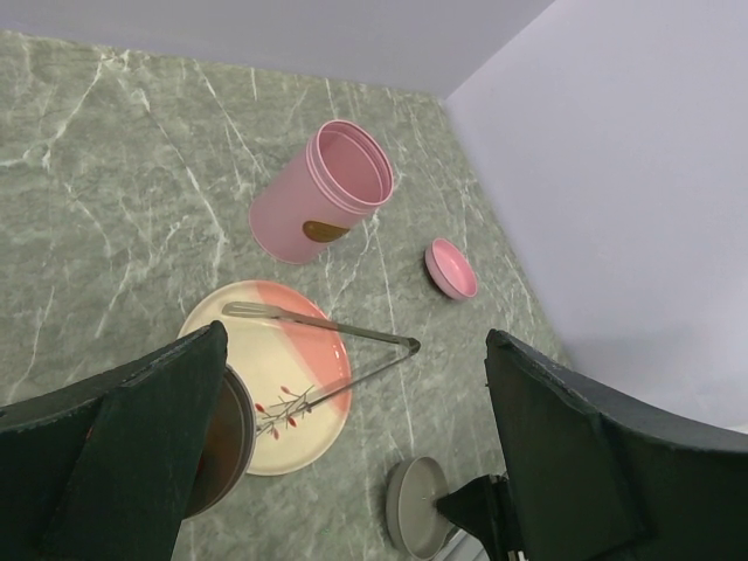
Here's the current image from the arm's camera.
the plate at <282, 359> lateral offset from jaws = Left by 4 inches.
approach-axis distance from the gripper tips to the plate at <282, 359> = 7 inches.
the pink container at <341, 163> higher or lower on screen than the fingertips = Higher.
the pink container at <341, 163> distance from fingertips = 17 inches.
